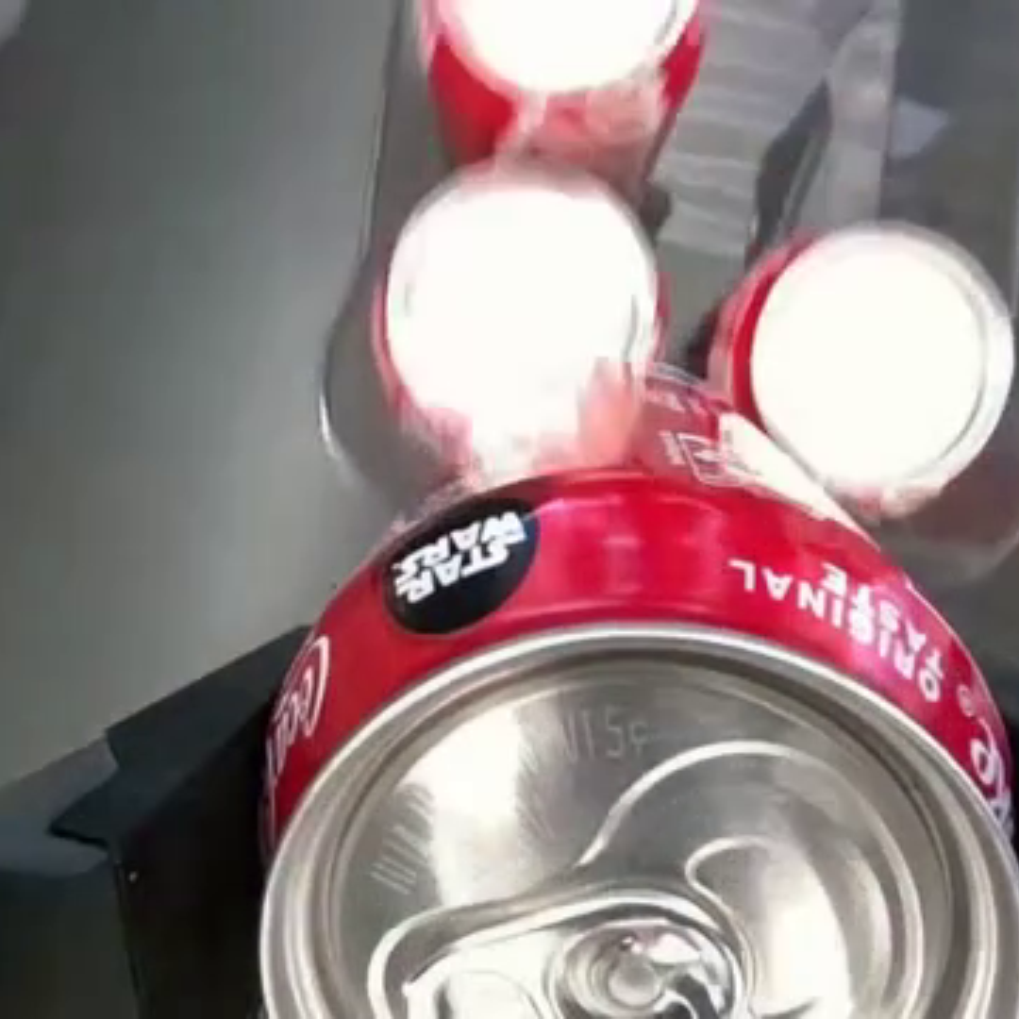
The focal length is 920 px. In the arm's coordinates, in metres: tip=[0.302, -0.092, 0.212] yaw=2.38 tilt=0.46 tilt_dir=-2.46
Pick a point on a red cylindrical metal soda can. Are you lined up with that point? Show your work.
Red cylindrical metal soda can: at (646, 779)
Spot straight below the gripper: (611, 679)
Offset right in the picture ≈ -0.004 m
Offset up in the picture ≈ -0.004 m
Picture right, in the arm's axes = (cos(yaw), sin(yaw)) = (cos(2.38), sin(2.38)) = (-0.724, 0.690)
Picture up, in the arm's axes = (-sin(yaw), cos(yaw)) = (-0.690, -0.724)
Move = offset right · picture right + offset up · picture up = -0.004 · (-0.724, 0.690) + (-0.004) · (-0.690, -0.724) = (0.006, 0.000) m
Goal = tip + move = (0.302, -0.092) + (0.006, 0.000) = (0.308, -0.092) m
Length of the move = √(0.006² + 0.000²) = 0.006 m
Lined up (within 0.02 m)? 0.006 < 0.02, so yes
